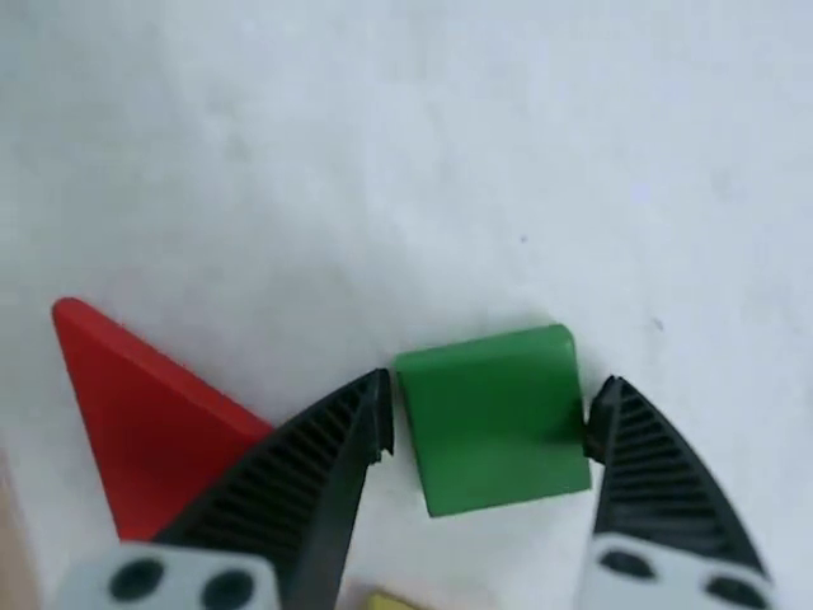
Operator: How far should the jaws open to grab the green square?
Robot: Roughly 3.5 cm.
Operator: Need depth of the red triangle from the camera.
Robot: Roughly 11.5 cm.
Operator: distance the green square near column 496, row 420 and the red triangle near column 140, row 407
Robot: Roughly 7.1 cm.
